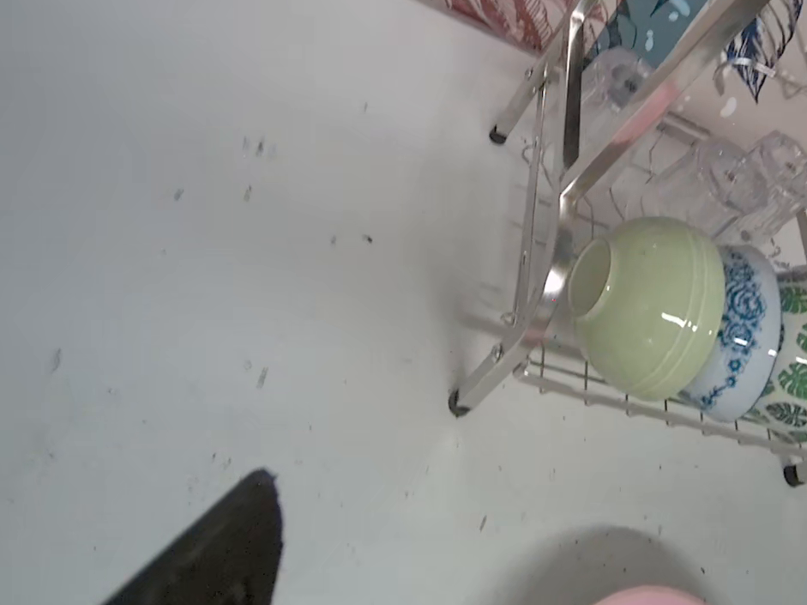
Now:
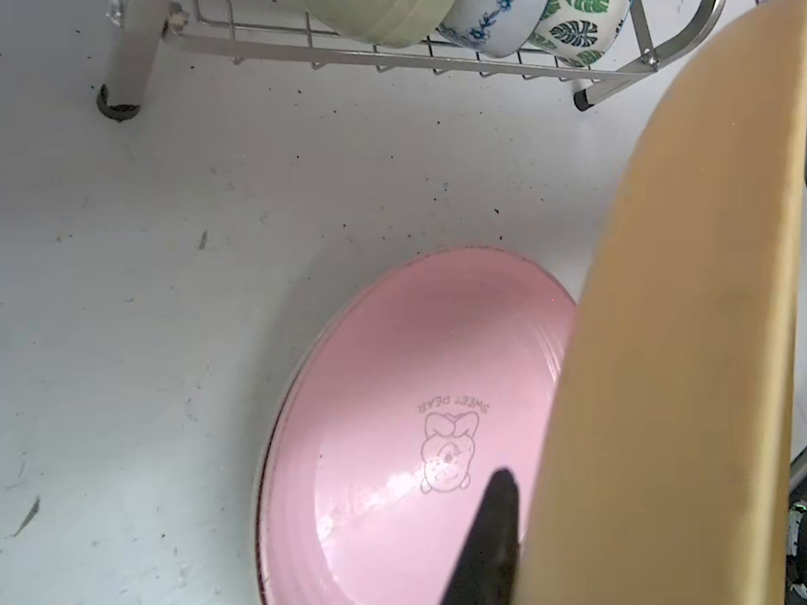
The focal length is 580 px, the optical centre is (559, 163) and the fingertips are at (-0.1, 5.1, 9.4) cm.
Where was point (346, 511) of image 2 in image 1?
out of view
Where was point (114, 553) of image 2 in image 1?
out of view
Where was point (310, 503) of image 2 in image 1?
out of view
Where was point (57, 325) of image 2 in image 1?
[388, 560]
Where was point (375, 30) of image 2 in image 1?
[636, 387]
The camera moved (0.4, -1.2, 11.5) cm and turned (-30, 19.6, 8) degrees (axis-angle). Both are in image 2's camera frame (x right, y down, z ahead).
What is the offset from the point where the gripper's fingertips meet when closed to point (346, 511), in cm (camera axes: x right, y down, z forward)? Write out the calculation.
Match in image 1: out of view, so can't triangulate
Depth ≈ 26.9 cm
Right of the camera ≈ -9.9 cm
Down from the camera ≈ 15.1 cm
From the fingertips = (right, down, depth) - fingertips = (-9.9, 15.1, 26.9) - (-0.1, 5.1, 9.4) = (-9.8, 10.0, 17.5) cm
Between the fingers? no
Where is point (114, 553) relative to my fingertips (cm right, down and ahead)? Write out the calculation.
Match in image 1: out of view, so can't triangulate
Depth ≈ 22.6 cm
Right of the camera ≈ -17.4 cm
Down from the camera ≈ 14.3 cm
From the fingertips = (right, down, depth) - fingertips = (-17.4, 14.3, 22.6) - (-0.1, 5.1, 9.4) = (-17.3, 9.2, 13.2) cm
Between the fingers? no
